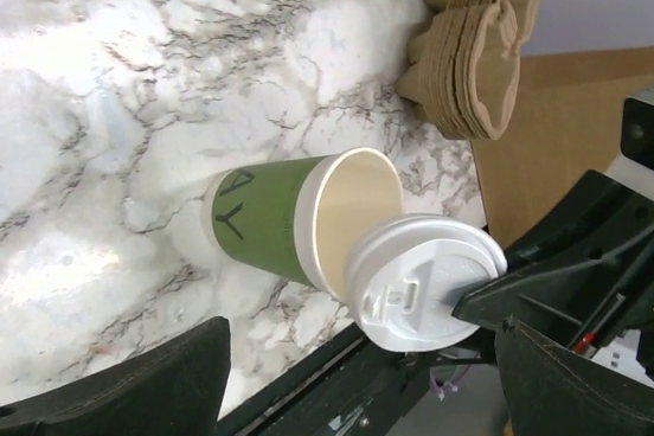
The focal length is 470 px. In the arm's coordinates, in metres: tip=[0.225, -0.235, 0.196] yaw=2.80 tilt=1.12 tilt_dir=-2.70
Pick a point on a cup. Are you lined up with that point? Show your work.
Cup: at (290, 219)
Going straight down, the gripper lands at: (93, 271)
Offset right in the image ~ 0.058 m
Offset up in the image ~ 0.028 m
Image right, in the arm's axes = (cos(yaw), sin(yaw)) = (cos(2.80), sin(2.80)) = (-0.942, 0.335)
Image up, in the arm's axes = (-sin(yaw), cos(yaw)) = (-0.335, -0.942)
Move = offset right * image right + offset up * image up = 0.058 * (-0.942, 0.335) + 0.028 * (-0.335, -0.942) = (-0.064, -0.007) m
Goal = tip + move = (0.225, -0.235) + (-0.064, -0.007) = (0.161, -0.242) m
Distance to move = sqrt((-0.064)**2 + (-0.007)**2) = 0.064 m
Lined up (within 0.02 m)? 0.064 >= 0.02, so no
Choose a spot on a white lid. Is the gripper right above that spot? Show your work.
White lid: at (411, 269)
Going straight down, the gripper lands at: (93, 271)
Offset right in the image ~ 0.082 m
Offset up in the image ~ 0.004 m
Image right, in the arm's axes = (cos(yaw), sin(yaw)) = (cos(2.80), sin(2.80)) = (-0.942, 0.335)
Image up, in the arm's axes = (-sin(yaw), cos(yaw)) = (-0.335, -0.942)
Move = offset right * image right + offset up * image up = 0.082 * (-0.942, 0.335) + 0.004 * (-0.335, -0.942) = (-0.079, 0.024) m
Goal = tip + move = (0.225, -0.235) + (-0.079, 0.024) = (0.146, -0.211) m
Distance to move = sqrt((-0.079)**2 + 0.024**2) = 0.083 m
Lined up (within 0.02 m)? 0.083 >= 0.02, so no
